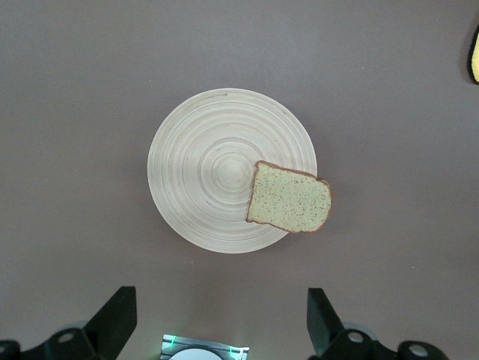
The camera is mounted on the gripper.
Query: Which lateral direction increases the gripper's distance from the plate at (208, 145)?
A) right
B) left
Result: A
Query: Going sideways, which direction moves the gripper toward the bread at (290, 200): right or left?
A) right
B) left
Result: A
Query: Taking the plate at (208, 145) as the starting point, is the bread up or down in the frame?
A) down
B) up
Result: A
